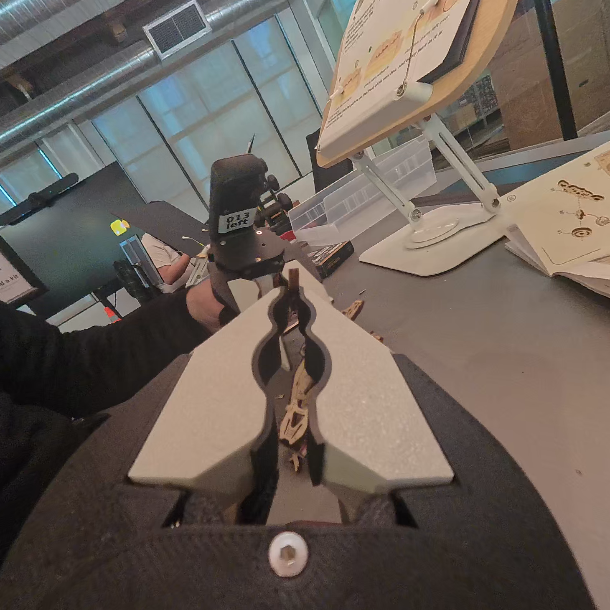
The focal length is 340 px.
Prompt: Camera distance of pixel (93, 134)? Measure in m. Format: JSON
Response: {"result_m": 4.61}

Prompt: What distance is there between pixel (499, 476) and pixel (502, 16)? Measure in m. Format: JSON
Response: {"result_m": 0.32}

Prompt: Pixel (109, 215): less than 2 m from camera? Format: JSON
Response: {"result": false}

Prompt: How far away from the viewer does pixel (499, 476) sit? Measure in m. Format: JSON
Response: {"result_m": 0.06}

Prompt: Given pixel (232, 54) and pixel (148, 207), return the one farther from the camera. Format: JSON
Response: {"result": "pixel (232, 54)"}

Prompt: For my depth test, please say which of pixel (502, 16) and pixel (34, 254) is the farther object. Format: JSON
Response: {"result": "pixel (34, 254)"}

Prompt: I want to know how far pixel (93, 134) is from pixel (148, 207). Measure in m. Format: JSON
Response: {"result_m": 4.50}

